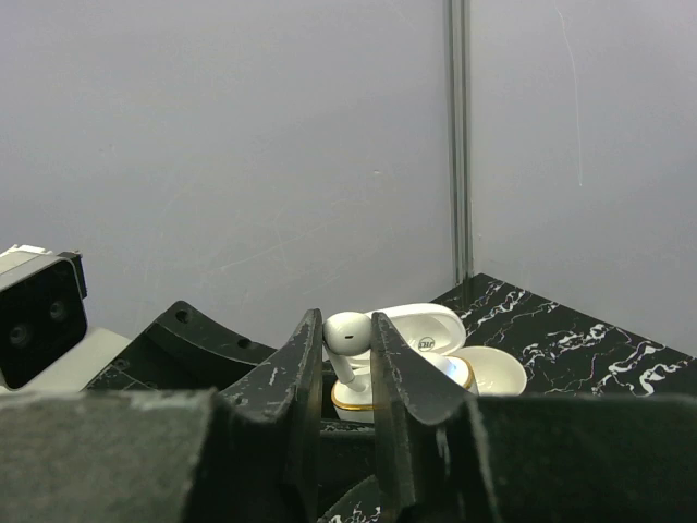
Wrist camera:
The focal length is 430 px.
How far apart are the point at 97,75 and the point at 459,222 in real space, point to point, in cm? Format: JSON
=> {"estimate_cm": 66.2}
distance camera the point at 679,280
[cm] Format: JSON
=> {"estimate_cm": 60.6}
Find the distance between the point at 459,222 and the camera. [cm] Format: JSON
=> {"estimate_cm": 88.2}
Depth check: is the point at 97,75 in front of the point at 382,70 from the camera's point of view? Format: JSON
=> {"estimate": true}
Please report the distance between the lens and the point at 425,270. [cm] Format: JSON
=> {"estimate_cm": 87.9}
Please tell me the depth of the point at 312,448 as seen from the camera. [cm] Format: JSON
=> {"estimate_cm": 9.8}
